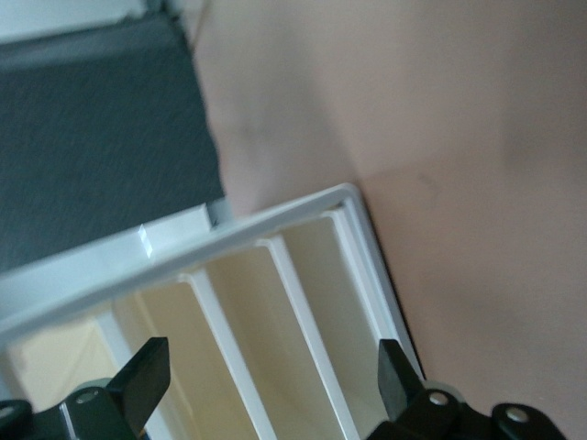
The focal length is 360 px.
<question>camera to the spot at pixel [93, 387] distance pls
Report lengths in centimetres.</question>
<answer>Depth: 10.9 centimetres.</answer>
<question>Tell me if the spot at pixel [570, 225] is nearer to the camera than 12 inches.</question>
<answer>Yes</answer>
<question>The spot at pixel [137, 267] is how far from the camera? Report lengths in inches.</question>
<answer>Looks like 10.1 inches.</answer>
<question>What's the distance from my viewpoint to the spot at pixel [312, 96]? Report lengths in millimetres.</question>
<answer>Around 337 millimetres.</answer>
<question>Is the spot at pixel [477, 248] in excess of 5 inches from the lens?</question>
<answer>Yes</answer>
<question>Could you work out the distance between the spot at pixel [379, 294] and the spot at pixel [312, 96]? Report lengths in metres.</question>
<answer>Roughly 0.196 metres in a straight line.</answer>
